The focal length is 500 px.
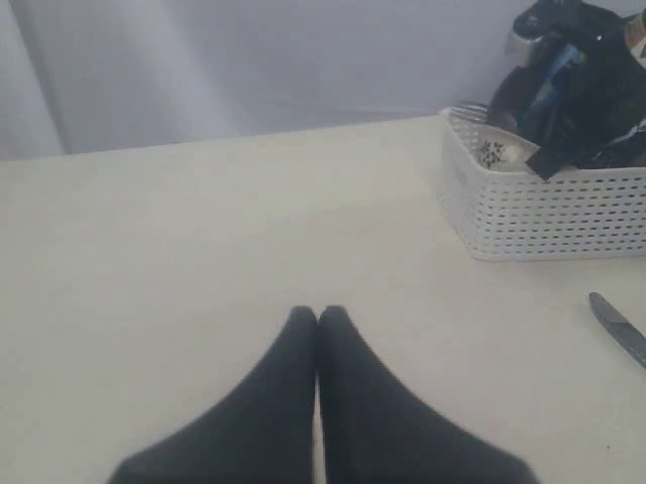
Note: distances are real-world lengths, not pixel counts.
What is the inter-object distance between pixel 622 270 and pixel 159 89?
0.56m

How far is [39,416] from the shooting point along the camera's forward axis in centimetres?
32.0

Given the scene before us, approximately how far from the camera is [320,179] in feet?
1.90

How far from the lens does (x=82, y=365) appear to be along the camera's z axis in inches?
13.96

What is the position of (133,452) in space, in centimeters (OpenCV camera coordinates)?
(-11.1, 13.7, 29.6)

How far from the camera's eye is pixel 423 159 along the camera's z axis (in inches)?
24.32

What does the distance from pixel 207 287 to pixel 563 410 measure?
0.908 feet

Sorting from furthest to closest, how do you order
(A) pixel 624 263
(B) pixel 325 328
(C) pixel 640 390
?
(A) pixel 624 263
(C) pixel 640 390
(B) pixel 325 328

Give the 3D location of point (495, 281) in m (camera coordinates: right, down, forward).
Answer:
(0.144, 0.051, 0.412)

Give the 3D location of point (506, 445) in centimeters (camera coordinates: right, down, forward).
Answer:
(10.7, 13.1, 29.1)

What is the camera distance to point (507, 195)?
1.285 ft

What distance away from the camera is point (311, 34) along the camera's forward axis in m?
0.66

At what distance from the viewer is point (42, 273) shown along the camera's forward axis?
0.45 meters

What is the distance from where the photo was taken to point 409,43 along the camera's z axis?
69.9cm

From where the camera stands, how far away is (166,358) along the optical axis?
1.172 feet

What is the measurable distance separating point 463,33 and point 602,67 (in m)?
0.41

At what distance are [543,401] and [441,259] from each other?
151 mm

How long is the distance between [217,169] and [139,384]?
1.064ft

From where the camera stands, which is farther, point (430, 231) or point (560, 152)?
point (430, 231)

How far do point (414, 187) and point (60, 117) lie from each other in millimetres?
461

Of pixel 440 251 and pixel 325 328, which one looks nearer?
pixel 325 328

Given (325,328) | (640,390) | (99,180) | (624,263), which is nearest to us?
(325,328)

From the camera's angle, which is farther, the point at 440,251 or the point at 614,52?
the point at 440,251
